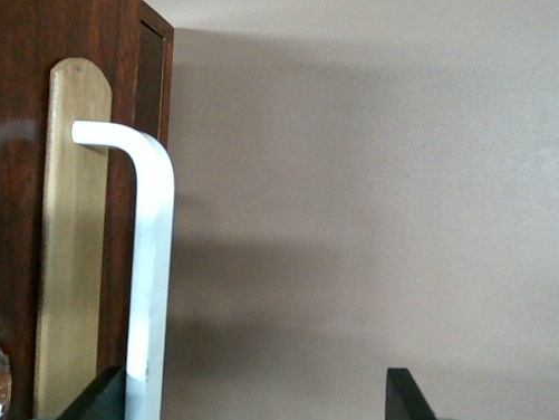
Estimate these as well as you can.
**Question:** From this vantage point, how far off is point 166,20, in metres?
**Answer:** 0.302 m

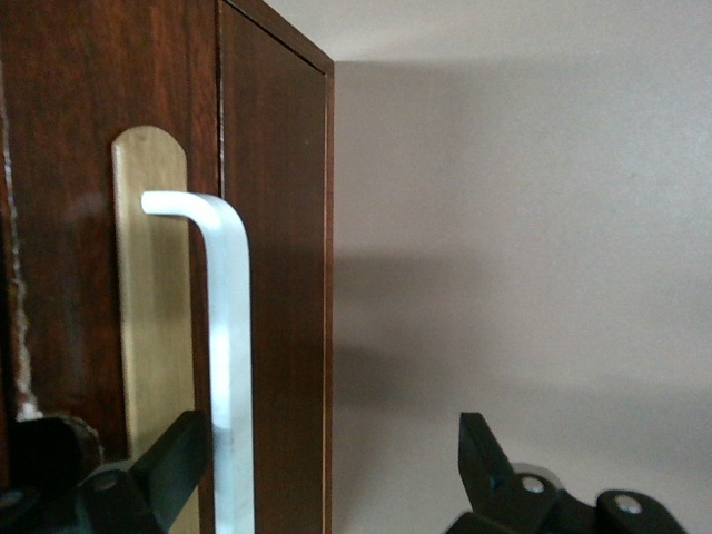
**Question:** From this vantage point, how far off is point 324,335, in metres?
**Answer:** 0.279 m

